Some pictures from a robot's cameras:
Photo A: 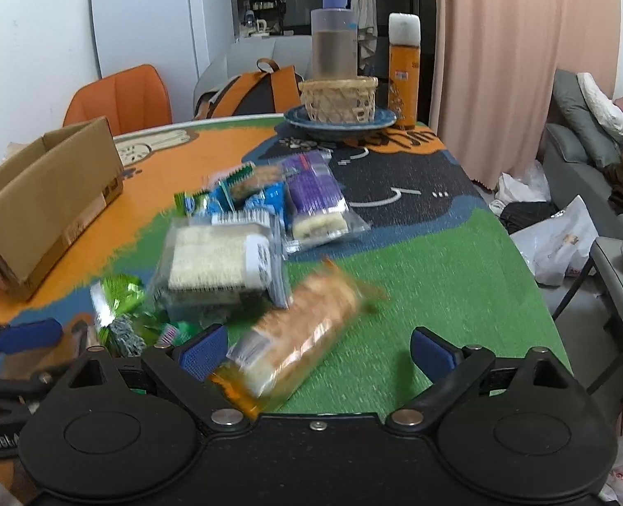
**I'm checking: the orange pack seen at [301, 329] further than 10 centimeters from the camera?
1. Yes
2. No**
1.

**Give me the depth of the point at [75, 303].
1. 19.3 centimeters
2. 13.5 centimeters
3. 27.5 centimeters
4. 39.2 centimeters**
1.

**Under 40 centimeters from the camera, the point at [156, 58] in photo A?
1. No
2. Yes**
1.

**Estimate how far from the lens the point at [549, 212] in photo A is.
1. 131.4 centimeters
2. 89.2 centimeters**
1.

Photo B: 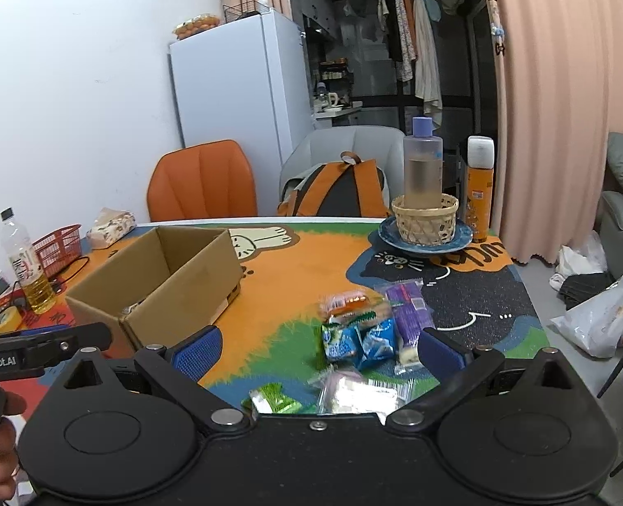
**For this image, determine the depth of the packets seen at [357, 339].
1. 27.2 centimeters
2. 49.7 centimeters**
1.

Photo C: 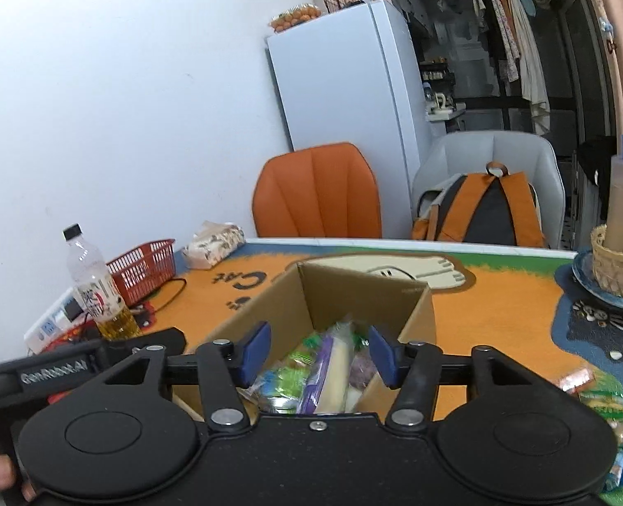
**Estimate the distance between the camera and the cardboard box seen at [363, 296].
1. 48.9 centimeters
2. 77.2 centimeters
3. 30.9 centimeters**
3.

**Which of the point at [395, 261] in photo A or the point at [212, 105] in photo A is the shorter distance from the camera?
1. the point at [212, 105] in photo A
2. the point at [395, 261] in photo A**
2.

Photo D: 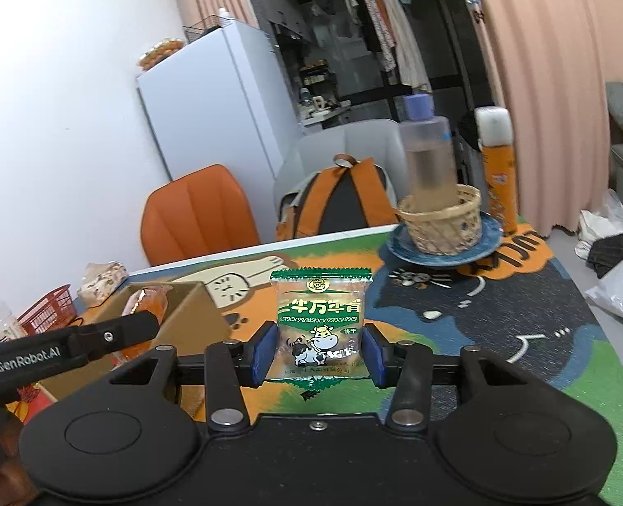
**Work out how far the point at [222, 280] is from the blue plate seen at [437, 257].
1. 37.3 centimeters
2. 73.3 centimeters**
1.

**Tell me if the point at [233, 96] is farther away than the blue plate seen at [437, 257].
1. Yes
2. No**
1.

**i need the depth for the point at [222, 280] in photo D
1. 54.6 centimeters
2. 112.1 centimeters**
1.

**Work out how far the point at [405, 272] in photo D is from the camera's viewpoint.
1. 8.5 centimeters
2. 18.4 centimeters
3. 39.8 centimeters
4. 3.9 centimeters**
3.

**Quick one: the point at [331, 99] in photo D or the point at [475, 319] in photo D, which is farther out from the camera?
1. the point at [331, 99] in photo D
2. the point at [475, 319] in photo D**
1.

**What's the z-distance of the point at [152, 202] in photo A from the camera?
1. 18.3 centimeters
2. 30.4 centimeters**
2.

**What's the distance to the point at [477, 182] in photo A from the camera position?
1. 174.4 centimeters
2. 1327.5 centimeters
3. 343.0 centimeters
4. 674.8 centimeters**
1.

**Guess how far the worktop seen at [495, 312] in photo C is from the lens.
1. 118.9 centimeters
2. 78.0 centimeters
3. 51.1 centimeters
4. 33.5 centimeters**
4.

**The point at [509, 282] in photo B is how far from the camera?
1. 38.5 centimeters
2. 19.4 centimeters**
1.

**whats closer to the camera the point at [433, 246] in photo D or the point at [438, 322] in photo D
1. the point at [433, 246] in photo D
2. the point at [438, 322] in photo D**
2.

